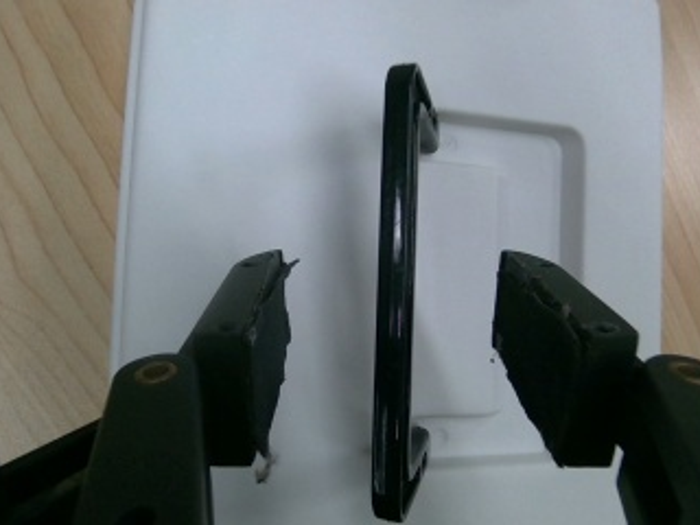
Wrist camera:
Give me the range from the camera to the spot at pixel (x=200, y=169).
5.2 inches.

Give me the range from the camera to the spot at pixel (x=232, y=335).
2.8 inches.

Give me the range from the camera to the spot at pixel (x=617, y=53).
6.4 inches.

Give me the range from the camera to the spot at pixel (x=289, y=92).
5.5 inches.

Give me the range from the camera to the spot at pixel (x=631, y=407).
2.8 inches.

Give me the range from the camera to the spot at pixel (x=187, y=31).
5.3 inches.

